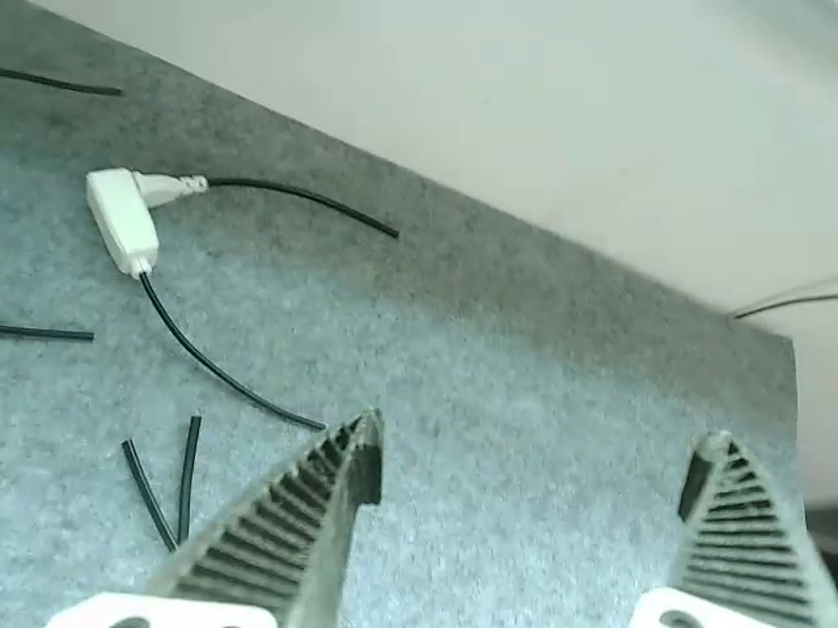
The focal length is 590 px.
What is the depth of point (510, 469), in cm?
38.5
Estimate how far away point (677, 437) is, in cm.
45.8
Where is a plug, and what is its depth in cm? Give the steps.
Location: (114, 196)
Edge pixels: (103, 170), (146, 271)
Apparent size = sqrt((146 - 103)^2 + (271 - 170)^2) = 110 px
Real size ≈ 5.6 cm
Distance from the camera = focal length * real size / apparent size = 590 * 5.6 / 110 = 30.0 cm
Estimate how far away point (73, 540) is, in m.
0.27
